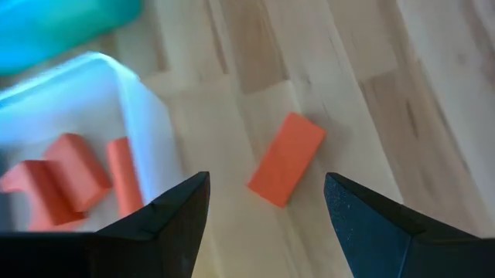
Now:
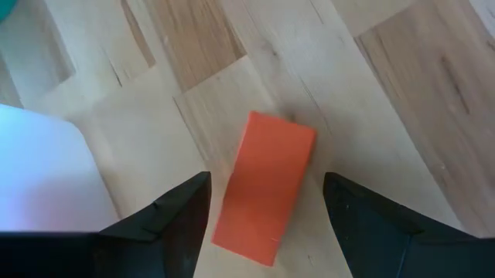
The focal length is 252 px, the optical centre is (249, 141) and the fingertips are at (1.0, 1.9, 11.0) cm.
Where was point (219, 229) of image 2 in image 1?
[254, 181]
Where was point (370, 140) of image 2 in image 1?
[358, 145]
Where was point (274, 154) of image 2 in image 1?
[299, 140]
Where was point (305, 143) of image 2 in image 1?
[317, 138]
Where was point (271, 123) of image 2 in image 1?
[300, 122]
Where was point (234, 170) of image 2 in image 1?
[269, 150]
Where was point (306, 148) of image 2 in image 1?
[317, 142]
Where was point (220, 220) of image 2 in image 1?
[255, 175]
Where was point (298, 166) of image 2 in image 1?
[309, 153]
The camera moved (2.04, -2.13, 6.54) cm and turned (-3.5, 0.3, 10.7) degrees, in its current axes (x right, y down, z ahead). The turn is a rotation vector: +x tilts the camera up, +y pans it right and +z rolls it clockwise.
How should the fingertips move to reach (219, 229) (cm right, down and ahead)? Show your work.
In image 1: (254, 181)
Lens distortion: small
Corrected for the turn = (254, 181) rotated by (3.5, -0.3, -10.7) degrees = (259, 164)
Shift in y = 164 − 229 = -65 px
Pixels from centre = 164 − 141 = 23 px
Depth = (focal length × move down − pixels from centre × move ahead) / shift = (252 × (-2.13) − 23 × 6.54) / (-65) = (-536.76 − 150.42) / (-65) = -687.18 / (-65) = 10.6 cm
Right of the camera = (x − centre x) × depth / focal length = (219 − 249) × 10.6 / 252 = -1.3 cm
Down from the camera = (y − centre y) × depth / focal length = (229 − 141) × 10.6 / 252 = 3.7 cm
From the fingertips = (right, down, depth) − fingertips = (-1.3, 3.7, 10.6) − (1.0, 1.9, 11.0) = (-2.3, 1.8, -0.4) cm
Would closing now pinch that exact spot? maybe
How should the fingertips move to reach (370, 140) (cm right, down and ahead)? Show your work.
In image 1: (358, 145)
Lens distortion: small
Corrected for the turn = (358, 145) rotated by (3.5, -0.3, -10.7) degrees = (354, 109)
Shift in y = 109 − 140 = -31 px
Pixels from centre = 109 − 141 = -32 px
Depth = (focal length × move down − pixels from centre × move ahead) / shift = (252 × (-2.13) − (-32) × 6.54) / (-31) = (-536.76 − (-209.28)) / (-31) = -327.48 / (-31) = 10.6 cm
Right of the camera = (x − centre x) × depth / focal length = (370 − 249) × 10.6 / 252 = 5.1 cm
Down from the camera = (y − centre y) × depth / focal length = (140 − 141) × 10.6 / 252 = 0.0 cm
From the fingertips = (right, down, depth) − fingertips = (5.1, 0.0, 10.6) − (1.0, 1.9, 11.0) = (4.1, -1.9, -0.4) cm
Would closing now pinch that exact spot? no
